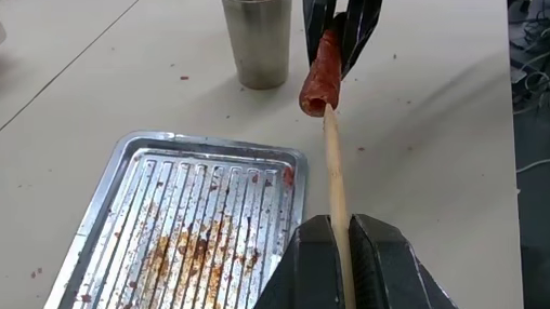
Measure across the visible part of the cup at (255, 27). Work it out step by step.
True span ~ 5.2 cm
Edges: (228, 34), (291, 19)
Span in the image = sqrt((291 - 228)**2 + (34 - 19)**2) = 65 px
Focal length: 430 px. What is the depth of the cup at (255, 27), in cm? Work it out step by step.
Depth = focal length * true span / span in the image = 430 * 5.2 / 65 = 34.4 cm
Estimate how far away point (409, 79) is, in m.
0.393
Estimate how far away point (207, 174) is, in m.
0.311
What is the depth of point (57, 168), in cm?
32.0
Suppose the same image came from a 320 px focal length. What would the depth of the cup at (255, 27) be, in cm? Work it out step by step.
Depth = focal length * true span / span in the image = 320 * 5.2 / 65 = 25.6 cm
